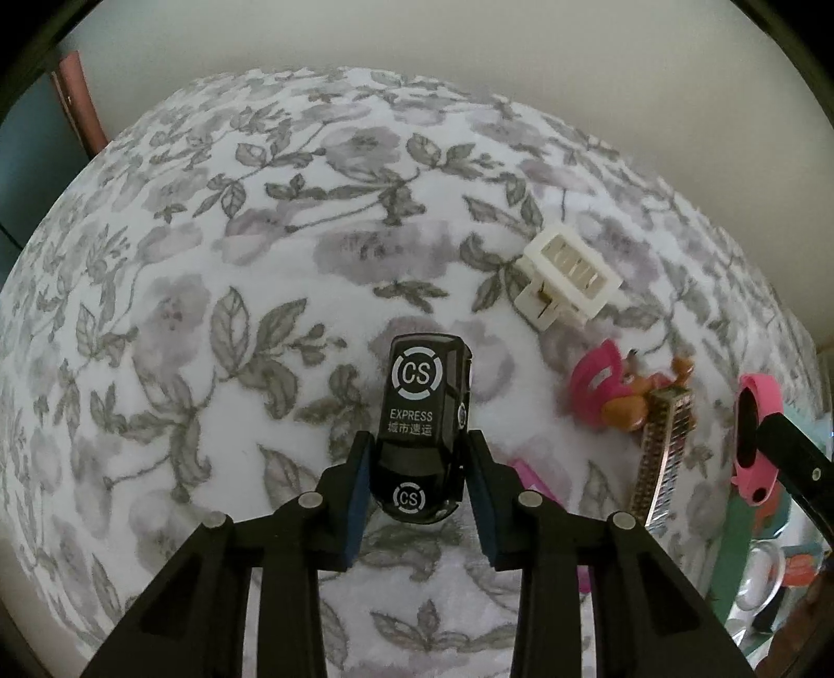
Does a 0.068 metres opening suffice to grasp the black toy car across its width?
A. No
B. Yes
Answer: B
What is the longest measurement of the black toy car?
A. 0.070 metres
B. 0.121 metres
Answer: A
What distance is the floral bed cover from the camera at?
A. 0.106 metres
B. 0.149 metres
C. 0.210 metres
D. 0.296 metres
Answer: B
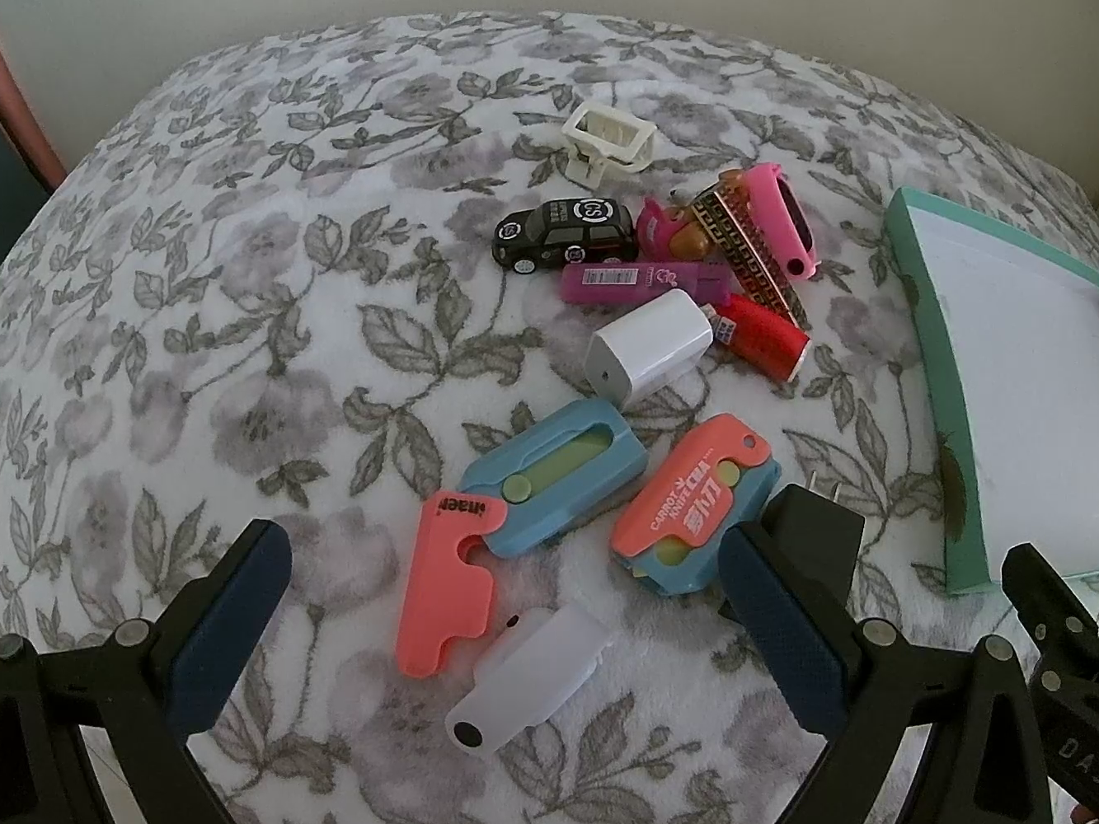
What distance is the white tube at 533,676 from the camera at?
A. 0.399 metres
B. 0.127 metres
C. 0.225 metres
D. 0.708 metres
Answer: B
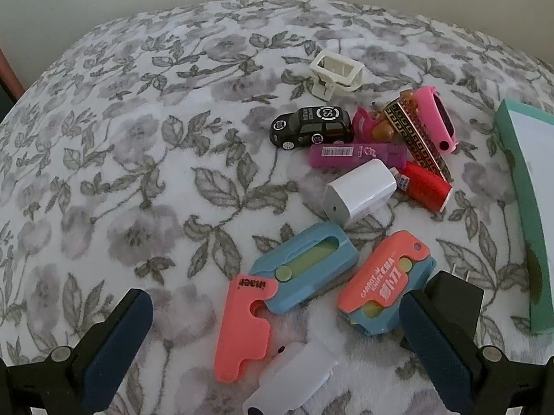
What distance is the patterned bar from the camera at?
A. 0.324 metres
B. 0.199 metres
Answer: B
